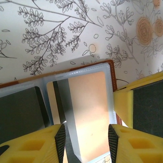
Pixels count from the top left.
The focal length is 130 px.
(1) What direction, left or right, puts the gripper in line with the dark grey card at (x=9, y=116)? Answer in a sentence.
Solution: To grasp the dark grey card at (x=9, y=116), the jaws have to slide left.
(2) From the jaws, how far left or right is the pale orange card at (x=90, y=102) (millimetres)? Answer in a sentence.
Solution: The lateral shift required before the jaws line up with the pale orange card at (x=90, y=102) is 4 millimeters to the right.
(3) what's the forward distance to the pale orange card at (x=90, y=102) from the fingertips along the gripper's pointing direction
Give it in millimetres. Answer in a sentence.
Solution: Along the gripper's pointing direction, the pale orange card at (x=90, y=102) lies ahead of the fingertips by 39 millimeters.
